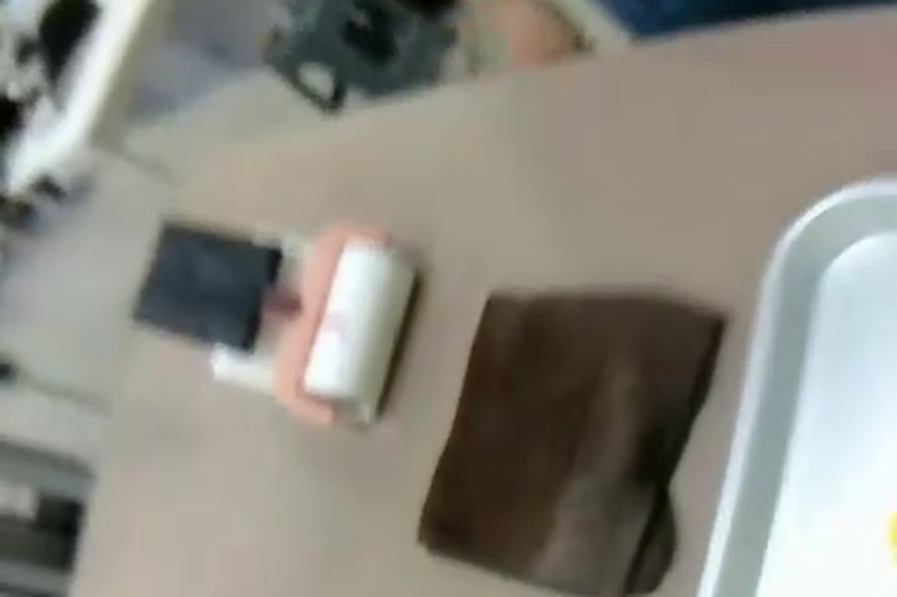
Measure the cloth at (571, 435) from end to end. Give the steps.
Real size: about 15.7 cm
Edge pixels: (535, 581), (607, 295)
Size in the image = sqrt((607 - 535)^2 + (581 - 295)^2) = 295 px
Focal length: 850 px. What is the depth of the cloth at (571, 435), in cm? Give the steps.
Depth = focal length * real size / size in the image = 850 * 15.7 / 295 = 45.2 cm
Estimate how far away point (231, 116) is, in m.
2.640
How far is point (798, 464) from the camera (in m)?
0.364
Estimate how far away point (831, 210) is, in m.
0.360
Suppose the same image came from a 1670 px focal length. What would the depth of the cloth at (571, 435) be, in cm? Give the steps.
Depth = focal length * real size / size in the image = 1670 * 15.7 / 295 = 88.9 cm
